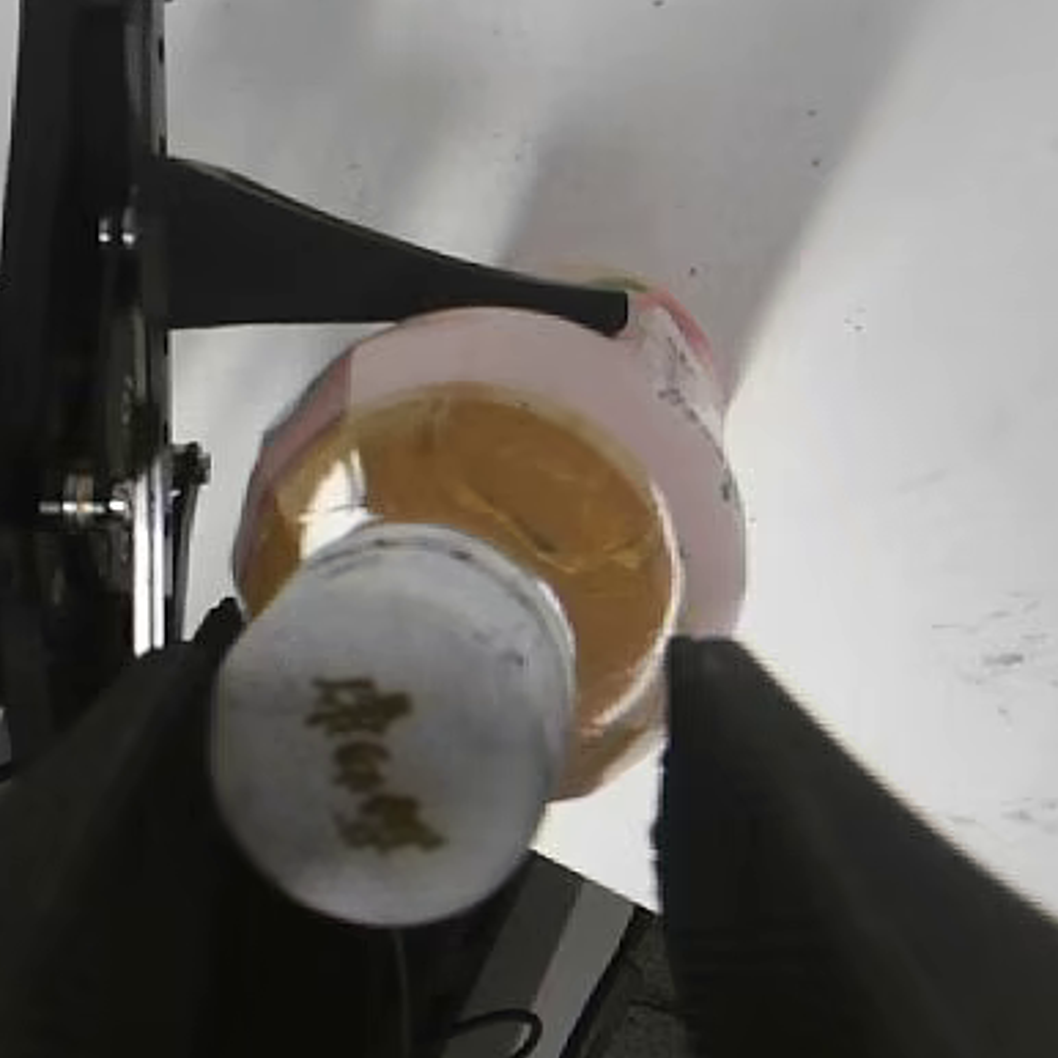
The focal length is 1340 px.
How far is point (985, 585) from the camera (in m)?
0.314
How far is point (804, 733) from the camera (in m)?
0.098
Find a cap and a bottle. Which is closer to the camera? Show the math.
Cap: at (398, 697), depth ~ 10.7 cm
Bottle: at (494, 511), depth ~ 14.4 cm
Comparison: 10.7 < 14.4
Closer to the camera: cap
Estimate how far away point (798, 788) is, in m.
0.089
